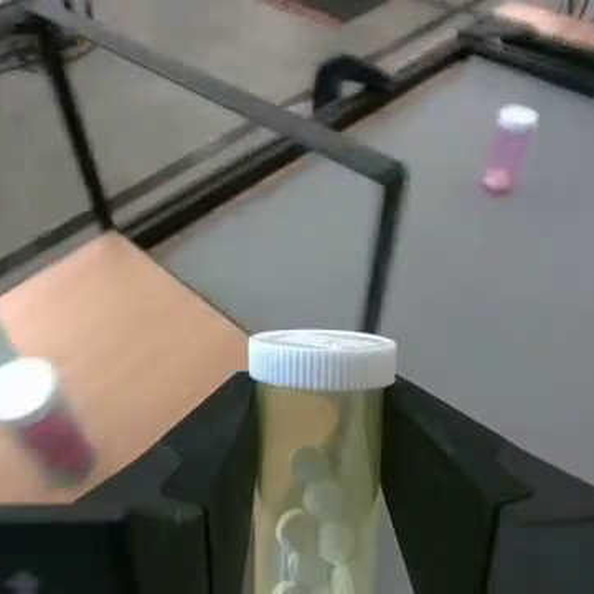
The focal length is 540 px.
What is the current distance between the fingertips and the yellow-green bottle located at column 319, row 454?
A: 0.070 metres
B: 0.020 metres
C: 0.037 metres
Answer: B: 0.020 metres
